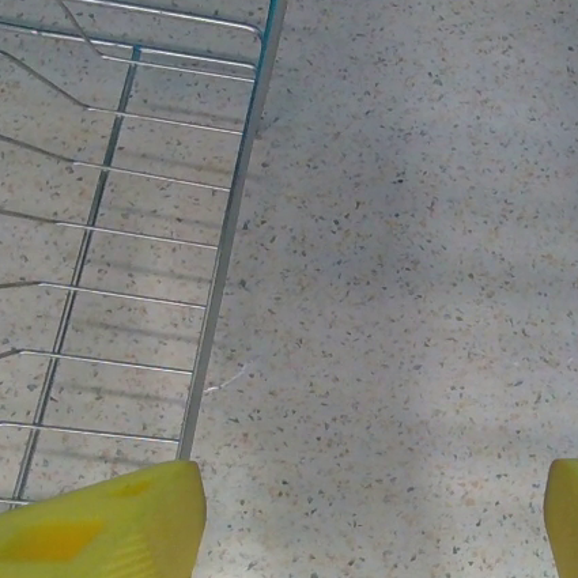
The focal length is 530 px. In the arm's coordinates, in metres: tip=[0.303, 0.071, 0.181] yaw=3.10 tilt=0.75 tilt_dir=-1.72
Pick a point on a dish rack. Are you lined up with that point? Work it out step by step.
Dish rack: at (45, 40)
Spot straight below the gripper: (336, 461)
Gap right in the picture: about -0.168 m
Gap up in the picture: about 0.226 m
Picture right, in the arm's axes = (cos(yaw), sin(yaw)) = (cos(3.10), sin(3.10)) = (-0.999, 0.042)
Picture up, in the arm's axes = (-sin(yaw), cos(yaw)) = (-0.042, -0.999)
Move = gap right * picture right + gap up * picture up = -0.168 * (-0.999, 0.042) + 0.226 * (-0.042, -0.999) = (0.158, -0.233) m
Goal = tip + move = (0.303, 0.071) + (0.158, -0.233) = (0.461, -0.162) m
Distance to move = sqrt(0.158^2 + (-0.233)^2) = 0.282 m
Lined up (within 0.02 m)? 0.282 >= 0.02, so no
